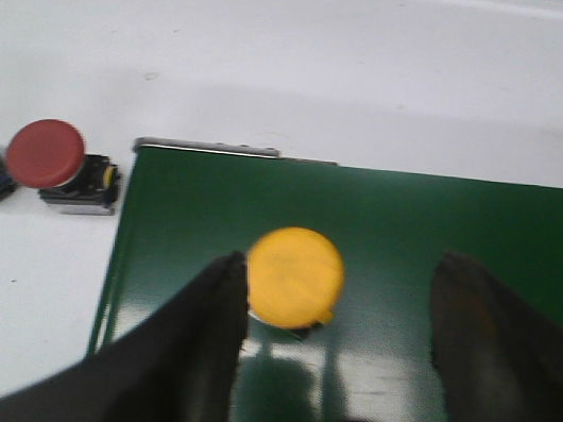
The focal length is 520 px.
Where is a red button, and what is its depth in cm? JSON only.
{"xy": [46, 152], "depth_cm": 27.0}
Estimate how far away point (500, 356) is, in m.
0.086
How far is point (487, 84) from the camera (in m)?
0.391
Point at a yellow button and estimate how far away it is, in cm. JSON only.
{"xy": [289, 282], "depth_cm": 22.1}
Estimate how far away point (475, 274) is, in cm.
10.4
